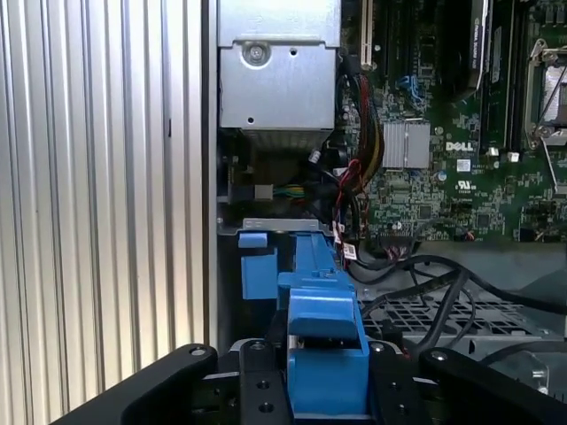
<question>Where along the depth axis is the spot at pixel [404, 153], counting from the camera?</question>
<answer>about 33.1cm</answer>
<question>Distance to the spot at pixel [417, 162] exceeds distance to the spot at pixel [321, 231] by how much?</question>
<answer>about 12.1cm</answer>
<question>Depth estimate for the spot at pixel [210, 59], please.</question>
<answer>about 18.4cm</answer>
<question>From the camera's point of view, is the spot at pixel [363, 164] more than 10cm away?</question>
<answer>yes</answer>
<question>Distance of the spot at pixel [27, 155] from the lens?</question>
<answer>about 35.3cm</answer>
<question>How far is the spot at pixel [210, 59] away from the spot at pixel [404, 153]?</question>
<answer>about 21.4cm</answer>
